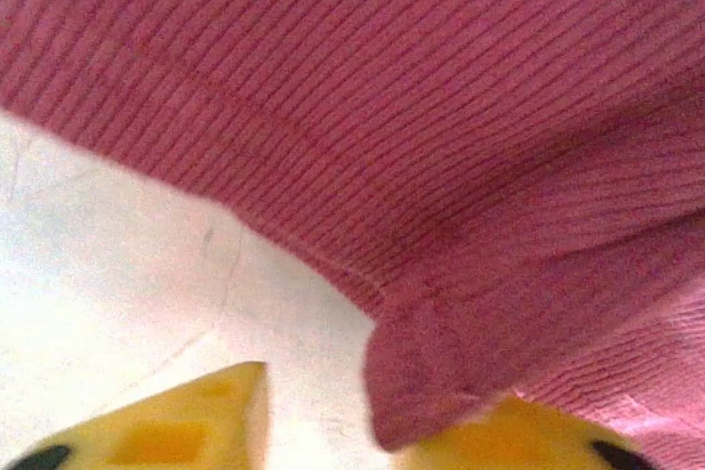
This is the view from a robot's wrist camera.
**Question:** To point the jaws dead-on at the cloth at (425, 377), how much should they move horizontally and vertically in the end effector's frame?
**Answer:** Right: 15 mm; up: 13 mm

